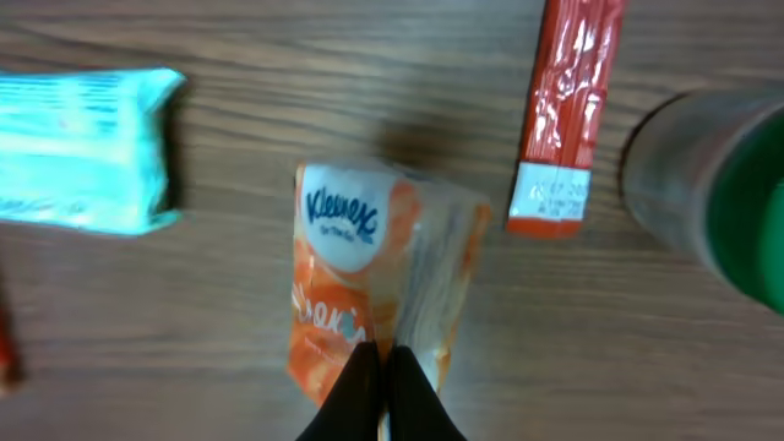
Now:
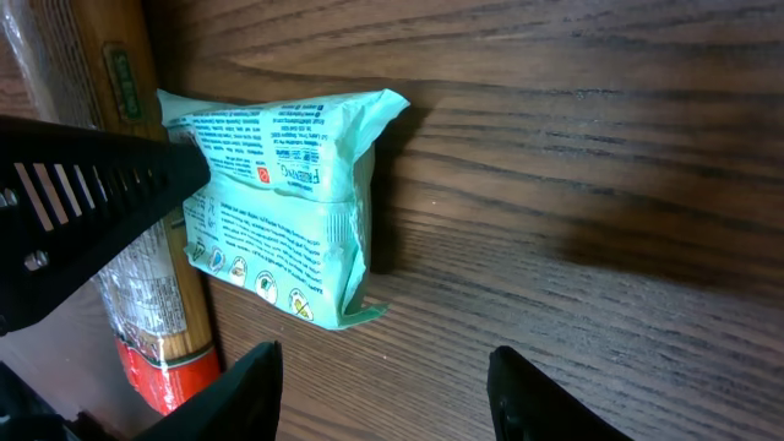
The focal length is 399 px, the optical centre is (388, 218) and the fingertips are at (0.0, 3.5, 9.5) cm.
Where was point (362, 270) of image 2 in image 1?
[162, 183]
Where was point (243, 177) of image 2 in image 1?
[43, 127]
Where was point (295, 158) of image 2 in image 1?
[95, 111]
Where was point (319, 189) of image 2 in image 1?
[118, 130]
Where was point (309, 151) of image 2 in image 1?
[107, 105]
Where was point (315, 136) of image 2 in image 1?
[111, 95]
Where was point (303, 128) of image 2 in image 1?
[99, 89]
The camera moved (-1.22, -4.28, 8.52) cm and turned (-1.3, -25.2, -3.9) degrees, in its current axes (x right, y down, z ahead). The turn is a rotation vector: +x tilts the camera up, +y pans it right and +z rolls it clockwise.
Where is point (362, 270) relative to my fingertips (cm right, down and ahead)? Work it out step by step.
Match in image 1: (162, 183)
Lens distortion: small
Corrected for the turn = (162, 183) rotated by (1.3, 25.2, 3.9) degrees = (360, 171)
Parallax in y = 171 - 270 = -99 px
Pixels from centre = 171 - 218 = -47 px
Depth = (focal length * move down - pixels from centre * move ahead) / parallax = (399 * (-4.28) - (-47) * 8.52) / (-99) = (-1707.72 - (-400.44)) / (-99) = -1307.28 / (-99) = 13.2 cm
Right of the camera = (x - centre x) * depth / focal length = (362 - 388) * 13.2 / 399 = -0.9 cm
Down from the camera = (y - centre y) * depth / focal length = (270 - 218) * 13.2 / 399 = 1.7 cm
Offset = (right, down, depth) - fingertips = (-0.9, 1.7, 13.2) - (0.0, 3.5, 9.5) = (-0.9, -1.8, 3.7) cm
Would closing now pinch that exact spot? no
